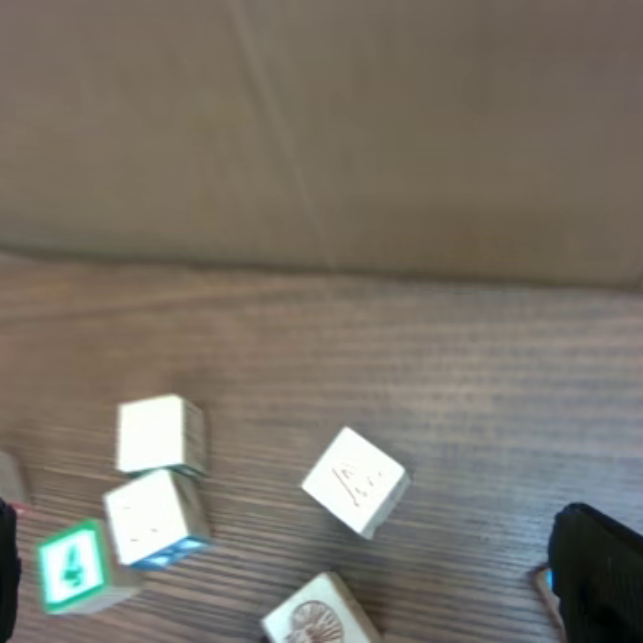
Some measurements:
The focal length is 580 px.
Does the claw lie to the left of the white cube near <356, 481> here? yep
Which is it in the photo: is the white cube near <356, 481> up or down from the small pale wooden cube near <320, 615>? up
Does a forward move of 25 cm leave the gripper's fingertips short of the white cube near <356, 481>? nope
